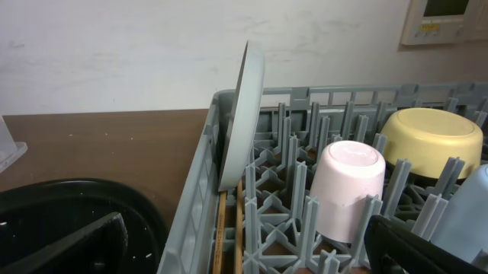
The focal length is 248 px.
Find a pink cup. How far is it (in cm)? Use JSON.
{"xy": [347, 191], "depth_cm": 22.2}
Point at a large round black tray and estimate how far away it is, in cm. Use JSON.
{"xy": [69, 213], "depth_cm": 33.0}
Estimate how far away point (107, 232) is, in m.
0.083
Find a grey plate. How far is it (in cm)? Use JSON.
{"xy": [243, 115], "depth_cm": 22.5}
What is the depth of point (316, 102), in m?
0.448
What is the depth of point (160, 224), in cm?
29.8
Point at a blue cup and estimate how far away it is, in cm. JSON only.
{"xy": [469, 213], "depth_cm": 20.2}
